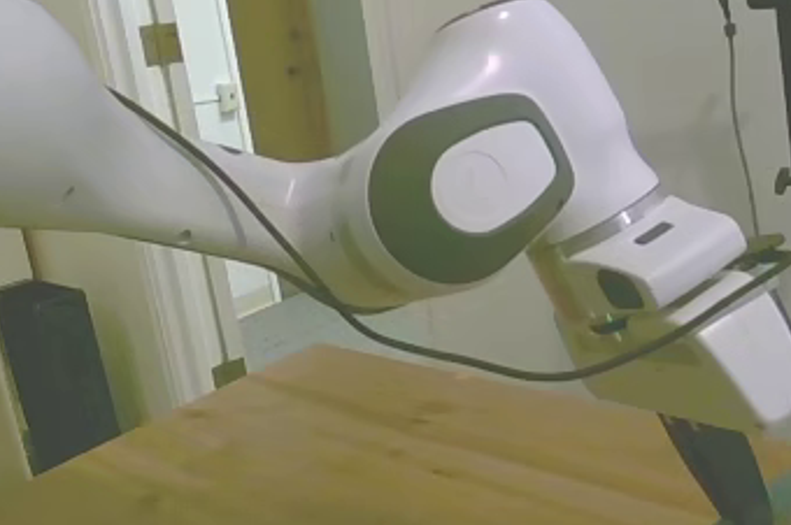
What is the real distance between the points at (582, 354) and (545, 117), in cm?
19.7
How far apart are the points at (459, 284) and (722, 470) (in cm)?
20.2
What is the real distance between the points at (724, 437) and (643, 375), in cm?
5.6
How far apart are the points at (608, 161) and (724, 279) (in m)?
0.088
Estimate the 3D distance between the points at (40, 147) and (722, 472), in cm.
39.6
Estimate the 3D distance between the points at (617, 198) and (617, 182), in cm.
0.9
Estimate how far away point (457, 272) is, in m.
0.443
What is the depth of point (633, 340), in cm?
52.9
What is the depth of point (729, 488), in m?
0.531
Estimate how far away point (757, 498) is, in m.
0.531
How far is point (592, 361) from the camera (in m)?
0.595
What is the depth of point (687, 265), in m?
0.448
